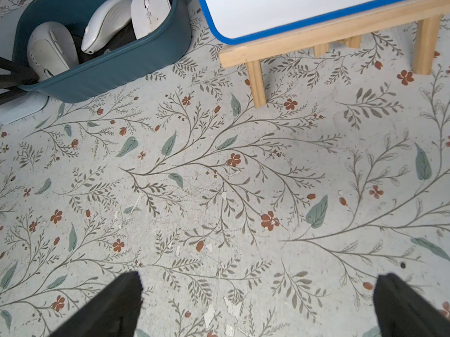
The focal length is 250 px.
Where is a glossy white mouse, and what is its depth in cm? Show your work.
Pixel: (52, 57)
Edges: (39, 24), (59, 73)
Span in the image = sqrt((59 - 39)^2 + (73 - 24)^2) = 53 px
Physical span: about 7.0 cm
Distance = focal length * physical span / span in the image = 250 * 7.0 / 53 = 33.0 cm
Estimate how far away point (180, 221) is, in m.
0.28
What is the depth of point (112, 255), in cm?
28.8
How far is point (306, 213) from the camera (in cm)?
25.7
